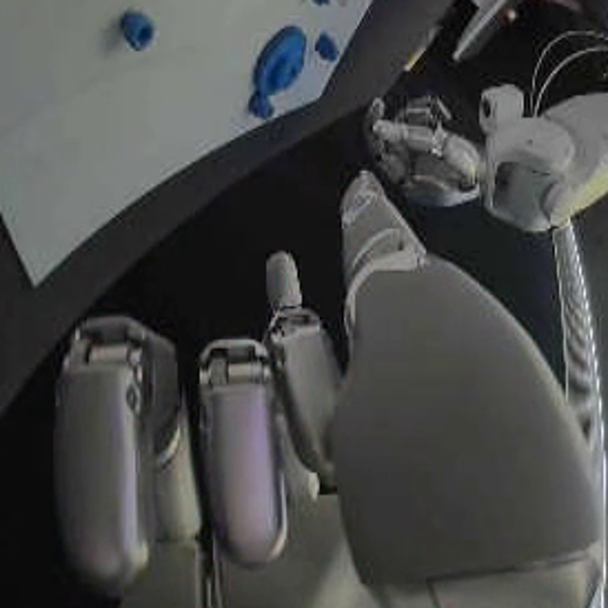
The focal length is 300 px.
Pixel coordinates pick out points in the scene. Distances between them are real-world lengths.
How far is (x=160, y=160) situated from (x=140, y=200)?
0.149 ft

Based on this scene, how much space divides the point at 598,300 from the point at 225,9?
2.205 meters

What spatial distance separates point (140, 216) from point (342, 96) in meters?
0.400

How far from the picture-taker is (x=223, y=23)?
0.172 m

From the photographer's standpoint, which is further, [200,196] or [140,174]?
[200,196]

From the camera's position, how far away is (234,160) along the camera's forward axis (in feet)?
1.201

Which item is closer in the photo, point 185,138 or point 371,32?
point 185,138

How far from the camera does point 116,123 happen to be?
0.528 feet

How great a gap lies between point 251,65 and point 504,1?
158.9 cm

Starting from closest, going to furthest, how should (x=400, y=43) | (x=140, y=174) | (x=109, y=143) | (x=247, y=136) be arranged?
(x=109, y=143)
(x=140, y=174)
(x=247, y=136)
(x=400, y=43)

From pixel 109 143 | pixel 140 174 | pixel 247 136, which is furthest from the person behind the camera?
pixel 247 136

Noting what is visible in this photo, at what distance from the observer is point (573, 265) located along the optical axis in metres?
1.600

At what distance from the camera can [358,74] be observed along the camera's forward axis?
0.476 metres

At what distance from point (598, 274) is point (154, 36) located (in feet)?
7.847

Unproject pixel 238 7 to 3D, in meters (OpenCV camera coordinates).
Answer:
(-0.053, -0.162, 0.171)

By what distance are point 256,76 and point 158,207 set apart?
0.140 metres

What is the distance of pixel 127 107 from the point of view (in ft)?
0.526

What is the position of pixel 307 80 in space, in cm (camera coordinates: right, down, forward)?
(-0.4, -22.5, 34.3)

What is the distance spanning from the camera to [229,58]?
0.207 metres

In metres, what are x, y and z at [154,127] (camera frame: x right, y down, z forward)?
(-0.112, -0.101, 0.195)

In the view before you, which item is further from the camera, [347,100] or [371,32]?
[347,100]

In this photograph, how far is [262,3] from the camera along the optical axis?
184 mm

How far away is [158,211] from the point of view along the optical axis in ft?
0.965
